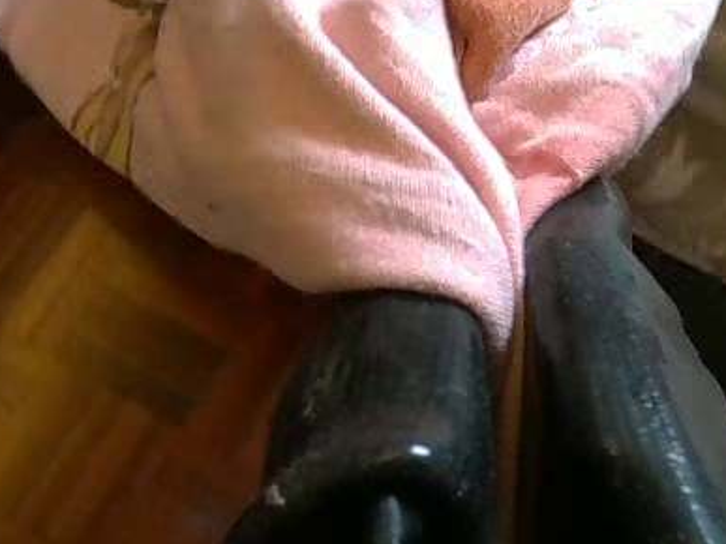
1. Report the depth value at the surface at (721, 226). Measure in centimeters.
~45.8 cm
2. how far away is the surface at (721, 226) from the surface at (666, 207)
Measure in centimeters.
~3.7 cm
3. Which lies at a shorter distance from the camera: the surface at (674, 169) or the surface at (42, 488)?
the surface at (674, 169)
